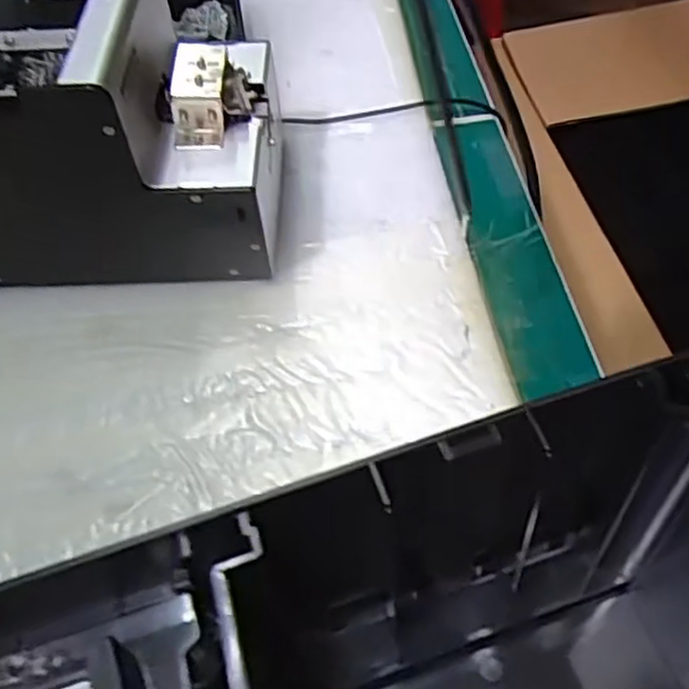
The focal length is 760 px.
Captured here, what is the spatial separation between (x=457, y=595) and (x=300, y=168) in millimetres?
283

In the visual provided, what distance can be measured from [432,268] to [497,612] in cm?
18.9

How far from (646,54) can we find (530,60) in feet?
0.605

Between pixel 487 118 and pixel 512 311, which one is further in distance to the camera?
pixel 487 118

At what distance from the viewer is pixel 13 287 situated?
438mm

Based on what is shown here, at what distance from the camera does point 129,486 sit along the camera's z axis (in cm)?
37.3

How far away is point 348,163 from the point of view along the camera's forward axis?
480mm

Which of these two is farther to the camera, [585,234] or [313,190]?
[585,234]

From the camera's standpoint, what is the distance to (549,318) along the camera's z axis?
1.378 feet

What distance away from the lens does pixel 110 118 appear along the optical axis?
13.19 inches

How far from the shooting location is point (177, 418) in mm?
389

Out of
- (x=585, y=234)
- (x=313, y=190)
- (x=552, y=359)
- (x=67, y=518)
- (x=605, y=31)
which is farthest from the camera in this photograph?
(x=605, y=31)

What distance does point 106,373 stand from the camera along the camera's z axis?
0.407 m

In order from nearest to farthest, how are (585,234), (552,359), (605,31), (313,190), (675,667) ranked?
(675,667) < (552,359) < (313,190) < (585,234) < (605,31)

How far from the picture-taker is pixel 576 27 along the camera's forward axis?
1087mm

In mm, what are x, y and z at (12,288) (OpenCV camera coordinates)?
(-188, -33, 436)

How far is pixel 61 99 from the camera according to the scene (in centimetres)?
32.7

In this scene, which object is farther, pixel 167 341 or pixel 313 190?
pixel 313 190

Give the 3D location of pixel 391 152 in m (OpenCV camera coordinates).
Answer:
(0.031, -0.125, 0.483)

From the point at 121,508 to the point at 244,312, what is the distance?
0.120 metres

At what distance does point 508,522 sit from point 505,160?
0.857ft

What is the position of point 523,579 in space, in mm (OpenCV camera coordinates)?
(73, 94, 320)

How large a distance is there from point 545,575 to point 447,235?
0.201 metres
